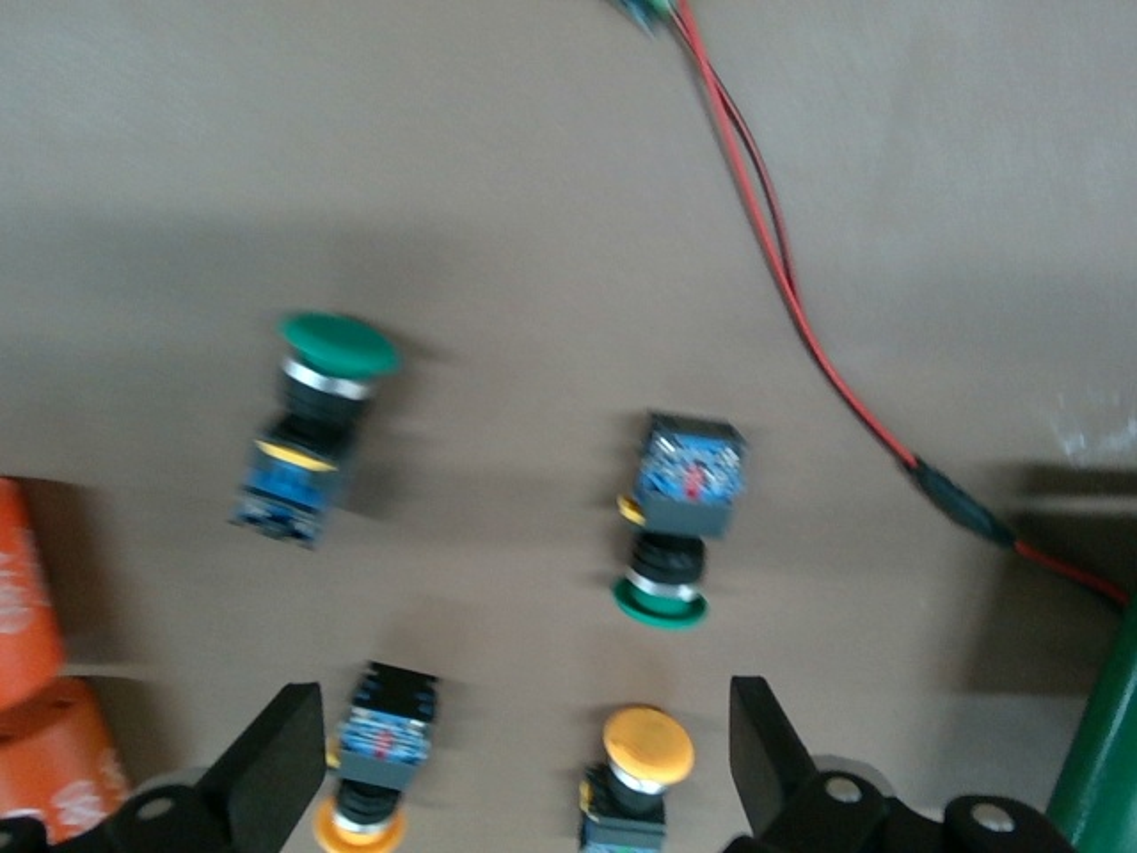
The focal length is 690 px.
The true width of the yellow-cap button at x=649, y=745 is 39 mm.
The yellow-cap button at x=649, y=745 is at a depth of 296 mm.
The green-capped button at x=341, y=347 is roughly 36 mm across.
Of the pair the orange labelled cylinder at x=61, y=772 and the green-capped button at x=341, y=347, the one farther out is the orange labelled cylinder.
